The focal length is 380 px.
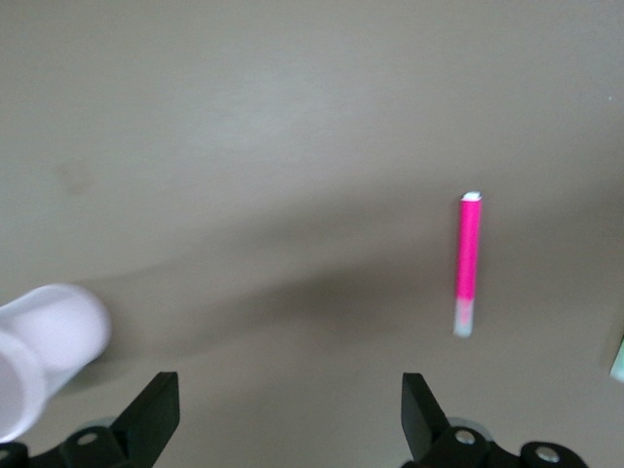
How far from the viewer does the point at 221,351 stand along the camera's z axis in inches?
13.99

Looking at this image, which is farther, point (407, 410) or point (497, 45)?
point (497, 45)

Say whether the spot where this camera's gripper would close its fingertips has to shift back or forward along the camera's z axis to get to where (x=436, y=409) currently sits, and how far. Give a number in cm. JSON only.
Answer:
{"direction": "back", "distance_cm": 4.4}

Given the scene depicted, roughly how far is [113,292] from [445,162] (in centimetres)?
31.6

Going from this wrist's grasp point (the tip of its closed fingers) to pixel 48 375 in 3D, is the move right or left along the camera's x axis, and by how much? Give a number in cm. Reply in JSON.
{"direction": "left", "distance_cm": 17.5}

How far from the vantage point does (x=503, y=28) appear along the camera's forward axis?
1.007ft

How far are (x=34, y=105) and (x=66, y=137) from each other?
0.109 feet

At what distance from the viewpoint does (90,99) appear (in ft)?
1.00

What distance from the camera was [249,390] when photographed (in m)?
0.36

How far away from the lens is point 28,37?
0.960 ft

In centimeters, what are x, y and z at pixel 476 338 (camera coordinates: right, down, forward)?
(15.6, 9.8, 36.5)

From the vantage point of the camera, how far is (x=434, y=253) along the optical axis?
34.5 cm

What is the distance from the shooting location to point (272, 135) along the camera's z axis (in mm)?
316

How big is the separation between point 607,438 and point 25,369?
0.53 m

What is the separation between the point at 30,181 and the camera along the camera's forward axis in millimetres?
315

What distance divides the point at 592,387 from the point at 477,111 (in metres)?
0.30

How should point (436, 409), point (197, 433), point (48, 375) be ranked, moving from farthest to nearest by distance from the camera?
point (197, 433)
point (48, 375)
point (436, 409)

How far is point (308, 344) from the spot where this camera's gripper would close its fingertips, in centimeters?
19.7

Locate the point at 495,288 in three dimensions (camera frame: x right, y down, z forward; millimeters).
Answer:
(170, 47, 355)

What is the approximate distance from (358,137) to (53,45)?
253mm

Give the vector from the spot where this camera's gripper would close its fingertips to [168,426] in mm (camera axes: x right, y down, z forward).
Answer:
(-45, 8, -24)

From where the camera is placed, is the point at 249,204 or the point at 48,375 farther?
the point at 249,204

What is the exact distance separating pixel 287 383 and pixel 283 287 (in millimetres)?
99

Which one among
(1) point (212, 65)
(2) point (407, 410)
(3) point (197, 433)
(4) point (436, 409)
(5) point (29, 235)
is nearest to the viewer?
(4) point (436, 409)

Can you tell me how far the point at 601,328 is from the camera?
1.209 ft

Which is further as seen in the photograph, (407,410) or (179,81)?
(179,81)

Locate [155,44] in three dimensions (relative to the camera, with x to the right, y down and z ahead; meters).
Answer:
(-0.127, -0.154, 0.297)
